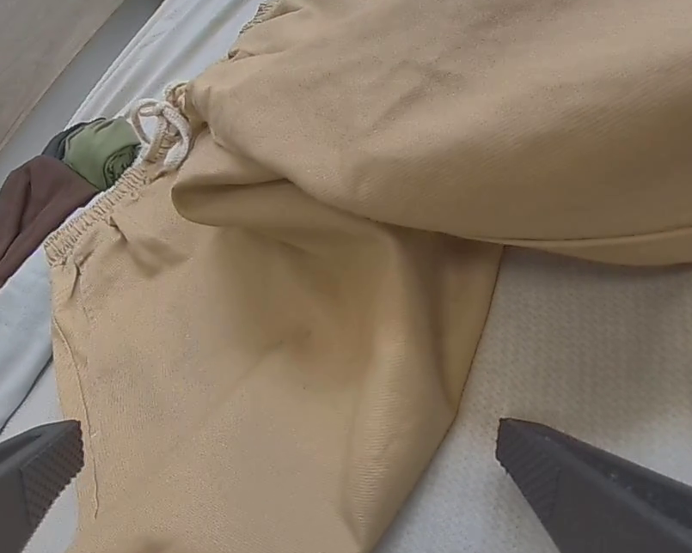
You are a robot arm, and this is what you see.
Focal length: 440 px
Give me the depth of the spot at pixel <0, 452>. 65 mm
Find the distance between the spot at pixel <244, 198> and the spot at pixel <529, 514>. 110 mm
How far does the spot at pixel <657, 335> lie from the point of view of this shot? 100 mm
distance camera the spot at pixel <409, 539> 113 mm
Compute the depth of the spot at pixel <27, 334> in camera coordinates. 311 mm
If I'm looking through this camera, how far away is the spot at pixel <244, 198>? 123 mm
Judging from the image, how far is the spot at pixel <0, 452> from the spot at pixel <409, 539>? 99 mm
